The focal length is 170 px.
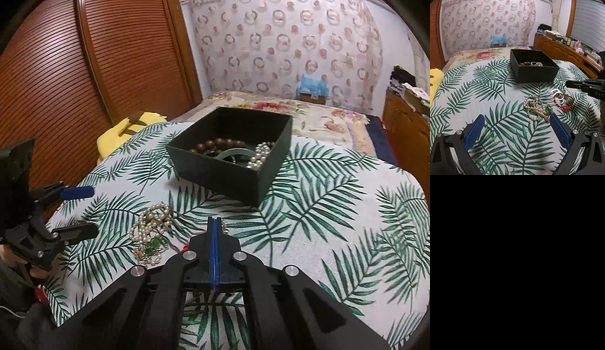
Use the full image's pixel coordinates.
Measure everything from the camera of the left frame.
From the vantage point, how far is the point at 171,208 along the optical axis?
203 mm

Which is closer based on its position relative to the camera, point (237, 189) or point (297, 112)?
point (237, 189)

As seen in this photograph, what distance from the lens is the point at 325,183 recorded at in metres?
0.177

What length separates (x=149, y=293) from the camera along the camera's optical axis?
0.203 feet

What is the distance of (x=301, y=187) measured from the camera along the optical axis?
183 mm

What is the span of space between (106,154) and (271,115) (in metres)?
0.581

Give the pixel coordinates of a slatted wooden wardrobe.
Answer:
(67,88)

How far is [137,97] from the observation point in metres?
0.862

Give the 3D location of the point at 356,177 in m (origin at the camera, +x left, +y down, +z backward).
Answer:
(-0.198, -0.006, -0.168)

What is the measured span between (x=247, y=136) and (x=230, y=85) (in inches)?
81.75

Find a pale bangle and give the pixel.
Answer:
(237, 154)

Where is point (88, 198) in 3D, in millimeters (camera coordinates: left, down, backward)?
(249, 34, -257)

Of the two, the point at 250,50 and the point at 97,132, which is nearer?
the point at 97,132

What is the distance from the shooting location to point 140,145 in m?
0.355

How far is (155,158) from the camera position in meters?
0.299

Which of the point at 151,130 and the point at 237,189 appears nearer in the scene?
the point at 237,189

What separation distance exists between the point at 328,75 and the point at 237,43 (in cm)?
113.1

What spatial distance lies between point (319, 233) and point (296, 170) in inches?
3.74

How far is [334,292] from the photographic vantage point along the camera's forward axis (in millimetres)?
92
